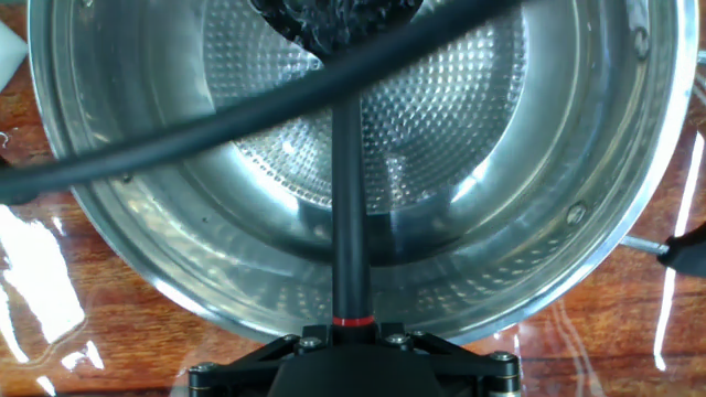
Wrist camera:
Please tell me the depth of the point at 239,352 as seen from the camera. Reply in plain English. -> 431 millimeters, roughly.
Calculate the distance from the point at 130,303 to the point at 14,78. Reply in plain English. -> 188 millimeters or so.
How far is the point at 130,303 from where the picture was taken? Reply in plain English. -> Looks like 409 millimeters.
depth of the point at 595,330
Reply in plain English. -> The point at 595,330 sits about 401 millimeters away.
